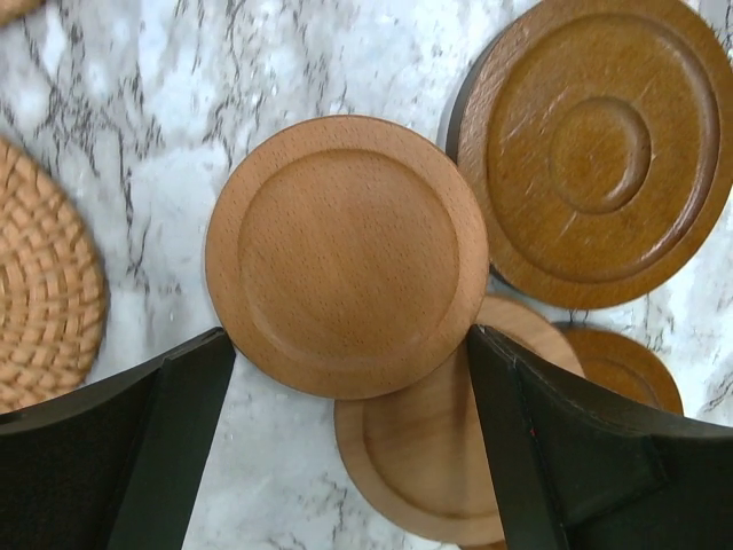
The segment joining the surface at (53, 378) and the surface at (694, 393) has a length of 25.0 centimeters.
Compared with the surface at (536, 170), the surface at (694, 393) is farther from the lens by 4.4 centimeters.
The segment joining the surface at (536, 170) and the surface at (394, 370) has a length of 8.3 centimeters.
